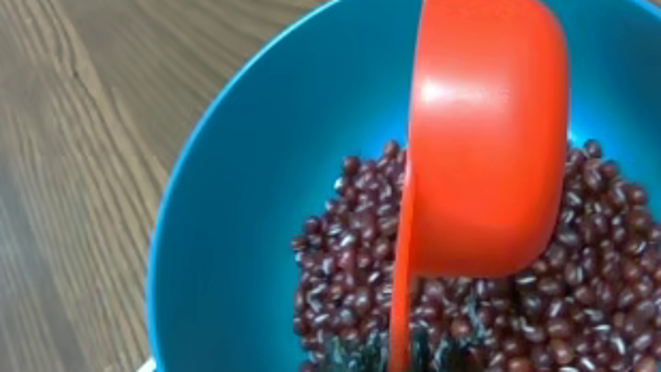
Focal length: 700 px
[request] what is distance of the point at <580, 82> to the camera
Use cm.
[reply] ~22.0 cm
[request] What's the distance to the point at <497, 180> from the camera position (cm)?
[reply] ~11.5 cm
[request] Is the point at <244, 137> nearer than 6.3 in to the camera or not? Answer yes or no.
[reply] no
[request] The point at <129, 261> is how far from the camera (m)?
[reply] ~0.349 m
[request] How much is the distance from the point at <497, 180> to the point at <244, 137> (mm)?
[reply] ~134 mm
